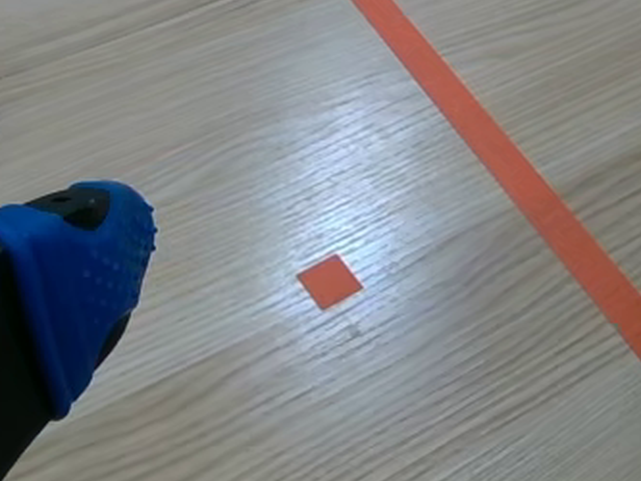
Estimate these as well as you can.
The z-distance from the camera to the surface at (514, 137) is 35 centimetres.
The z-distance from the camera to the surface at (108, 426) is 28 centimetres.
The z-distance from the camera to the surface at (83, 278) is 10 centimetres.
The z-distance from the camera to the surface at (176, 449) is 28 centimetres.
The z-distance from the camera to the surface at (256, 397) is 29 centimetres.
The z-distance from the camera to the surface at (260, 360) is 30 centimetres.
